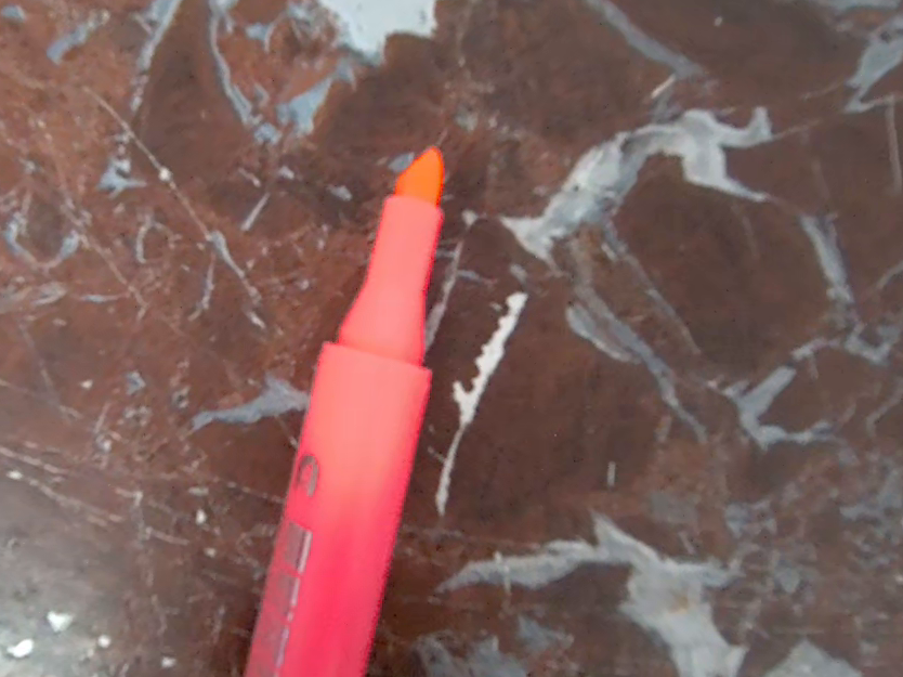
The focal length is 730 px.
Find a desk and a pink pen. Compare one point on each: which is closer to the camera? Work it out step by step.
Desk: at (799, 239), depth: about 11.0 cm
Pink pen: at (350, 465), depth: about 9.0 cm
Compare the depths: 9.0 < 11.0
Answer: pink pen
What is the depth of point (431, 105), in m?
0.106
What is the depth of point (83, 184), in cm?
10.2
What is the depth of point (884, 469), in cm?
11.2
